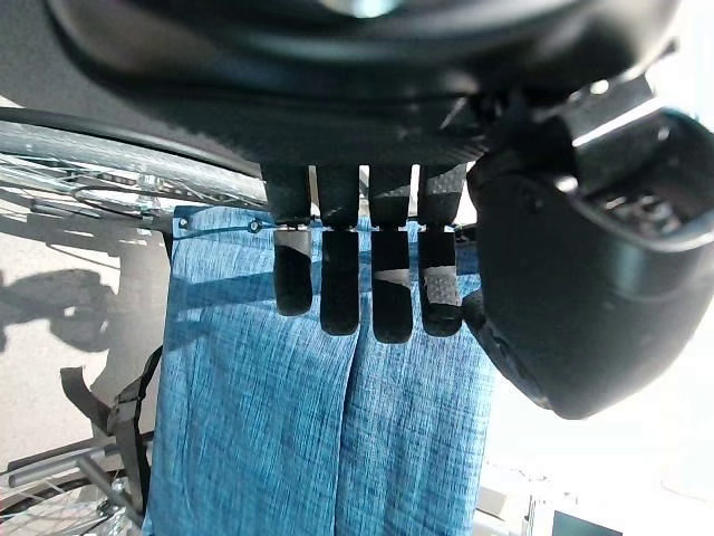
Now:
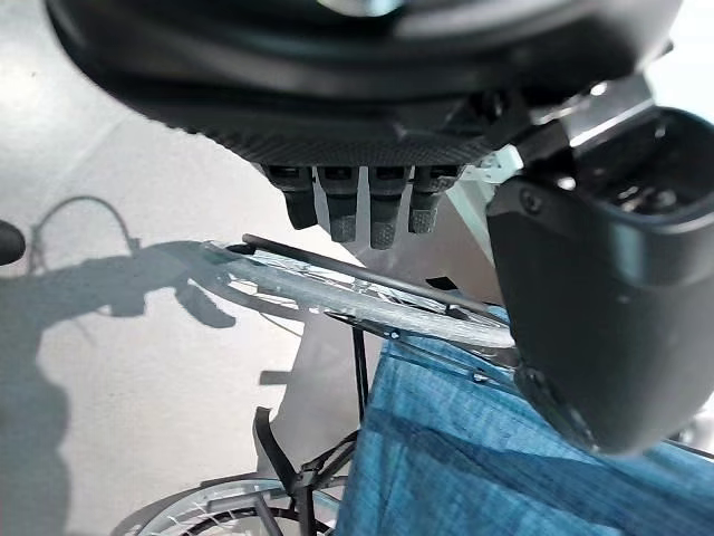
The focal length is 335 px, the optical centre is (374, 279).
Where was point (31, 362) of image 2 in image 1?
out of view
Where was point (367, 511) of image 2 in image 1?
[179, 402]
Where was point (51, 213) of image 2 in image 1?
out of view
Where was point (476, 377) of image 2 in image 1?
[251, 227]
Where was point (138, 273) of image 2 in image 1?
out of view
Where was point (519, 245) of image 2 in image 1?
on the gripper
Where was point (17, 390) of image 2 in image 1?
out of view
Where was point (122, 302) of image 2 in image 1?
out of view
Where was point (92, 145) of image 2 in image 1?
out of view
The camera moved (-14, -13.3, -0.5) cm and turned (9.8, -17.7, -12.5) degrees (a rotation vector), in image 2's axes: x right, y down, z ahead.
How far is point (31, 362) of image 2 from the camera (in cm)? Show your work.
Match in image 1: out of view, so can't triangulate
Estimated depth ≈ 50.1 cm
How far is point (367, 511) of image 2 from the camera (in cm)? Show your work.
Match in image 1: (179, 402)
Lens distortion: small
With the camera's turn undone = (179, 402) rotated by (-9.8, 17.7, 12.5) degrees = (266, 417)
Disparity in x = 266 - 367 = -101 px
Pixels from centre = 266 - 374 = -108 px
Depth = (focal length × move right - pixels from centre × move ahead) / disparity = (335 × (-14) - (-108) × (-0.5)) / (-101) = (-4690 - 54) / (-101) = -4744 / (-101) = 47.0 cm
